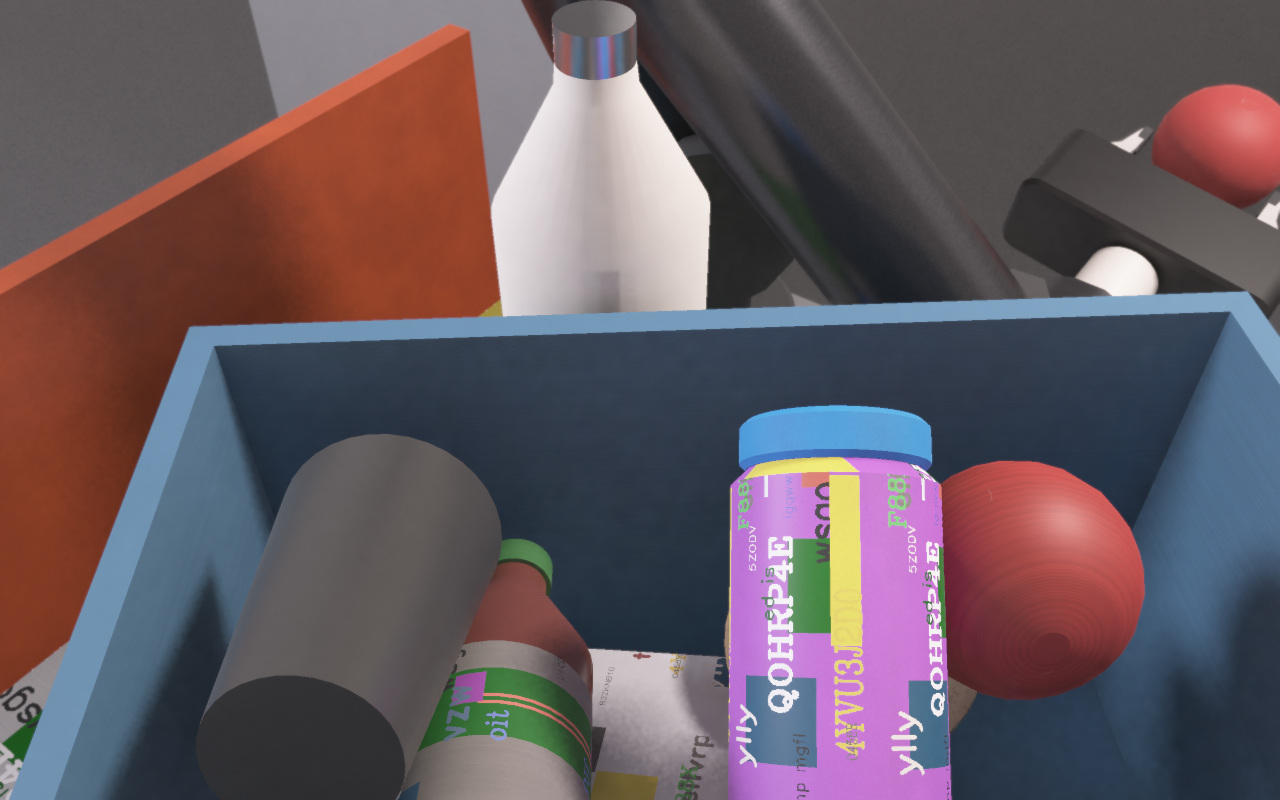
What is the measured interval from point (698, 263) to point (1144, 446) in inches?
7.97

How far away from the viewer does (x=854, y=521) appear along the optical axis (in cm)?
31.5

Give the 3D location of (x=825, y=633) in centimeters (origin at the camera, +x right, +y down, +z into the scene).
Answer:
(5.1, 6.4, 30.9)

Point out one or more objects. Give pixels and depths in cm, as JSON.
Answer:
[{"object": "jar", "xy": [837, 610], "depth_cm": 31.0}, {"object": "cup", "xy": [350, 624], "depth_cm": 30.0}]

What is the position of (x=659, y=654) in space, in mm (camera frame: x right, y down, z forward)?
(8, 100, 445)

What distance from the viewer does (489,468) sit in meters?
0.46

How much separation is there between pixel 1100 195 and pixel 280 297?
1.764 feet

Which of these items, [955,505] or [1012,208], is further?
[1012,208]

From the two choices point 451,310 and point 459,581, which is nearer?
point 459,581

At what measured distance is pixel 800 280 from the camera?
7.477 ft

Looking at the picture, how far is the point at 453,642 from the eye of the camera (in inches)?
13.20

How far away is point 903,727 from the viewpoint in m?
0.31

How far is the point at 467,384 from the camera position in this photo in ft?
1.42

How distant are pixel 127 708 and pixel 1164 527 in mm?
403

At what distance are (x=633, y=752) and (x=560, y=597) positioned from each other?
4.67 inches

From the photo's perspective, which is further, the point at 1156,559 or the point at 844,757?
the point at 1156,559

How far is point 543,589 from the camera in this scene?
457mm

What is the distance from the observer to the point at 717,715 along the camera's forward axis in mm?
420
